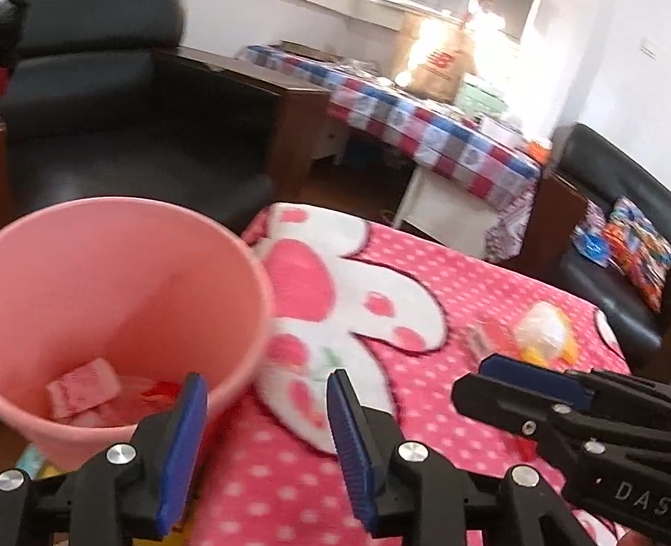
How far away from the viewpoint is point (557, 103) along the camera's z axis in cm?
147.1

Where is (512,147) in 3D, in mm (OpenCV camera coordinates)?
(718, -490, 1359)

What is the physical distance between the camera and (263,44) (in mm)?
1571

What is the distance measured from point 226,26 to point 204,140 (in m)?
0.844

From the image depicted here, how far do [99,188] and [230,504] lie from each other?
642 mm

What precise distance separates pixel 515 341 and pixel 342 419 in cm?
29.9

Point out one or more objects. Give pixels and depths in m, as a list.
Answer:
- pink bin (105, 262): 0.304 m
- black leather armchair (124, 112): 0.836 m
- checked cloth (428, 131): 1.286 m
- pink dotted blanket (304, 536): 0.165 m

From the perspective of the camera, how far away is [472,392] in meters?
0.150

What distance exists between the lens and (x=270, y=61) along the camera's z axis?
1.455 meters

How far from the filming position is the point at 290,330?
0.890ft

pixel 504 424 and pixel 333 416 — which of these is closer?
pixel 333 416

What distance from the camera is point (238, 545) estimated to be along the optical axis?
0.149m

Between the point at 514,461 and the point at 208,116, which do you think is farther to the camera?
the point at 208,116

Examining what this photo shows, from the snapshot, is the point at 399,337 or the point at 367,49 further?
the point at 367,49

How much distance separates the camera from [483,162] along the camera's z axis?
123.3 centimetres

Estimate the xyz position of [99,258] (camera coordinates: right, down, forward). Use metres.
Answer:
(-0.211, -0.015, 0.299)

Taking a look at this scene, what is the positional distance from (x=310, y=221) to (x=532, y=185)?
42.44 inches

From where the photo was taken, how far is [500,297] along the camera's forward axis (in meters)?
0.439
